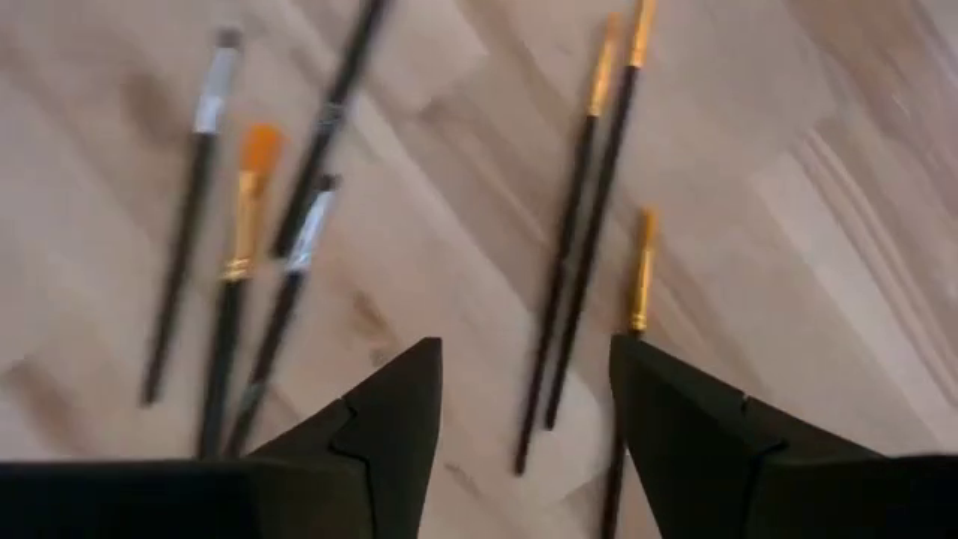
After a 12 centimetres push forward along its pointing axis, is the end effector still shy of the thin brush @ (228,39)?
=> No
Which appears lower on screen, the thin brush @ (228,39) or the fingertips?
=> The fingertips are lower in the image.
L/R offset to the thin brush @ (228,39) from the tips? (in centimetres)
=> 10.4 centimetres to the left to line up with the thin brush @ (228,39).
